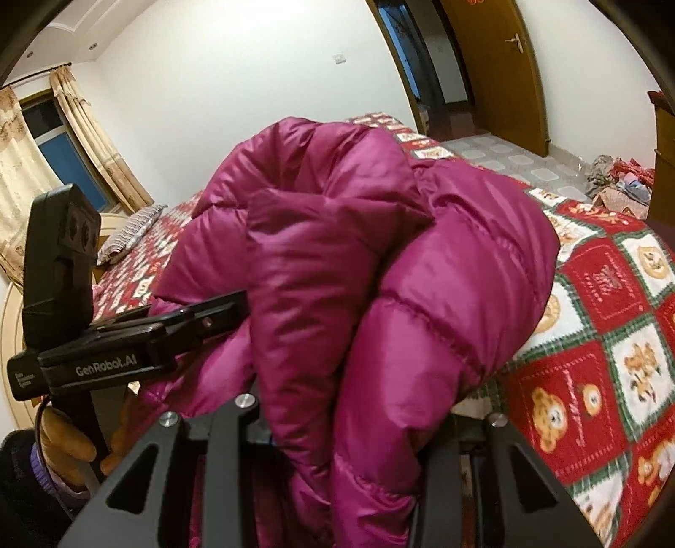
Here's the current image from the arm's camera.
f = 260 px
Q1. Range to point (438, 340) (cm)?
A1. 6 centimeters

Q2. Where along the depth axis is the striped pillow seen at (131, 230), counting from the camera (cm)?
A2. 125 centimeters

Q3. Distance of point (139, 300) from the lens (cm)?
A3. 57 centimeters

